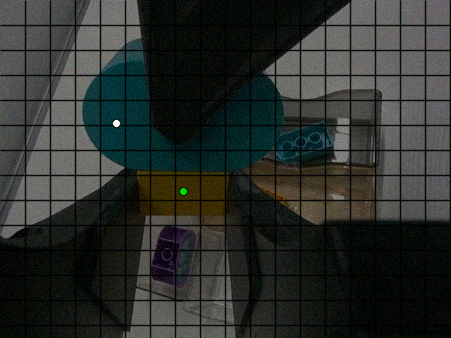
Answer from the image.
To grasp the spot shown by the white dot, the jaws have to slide left.
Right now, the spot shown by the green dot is 0.027 meters from the gripper tips.
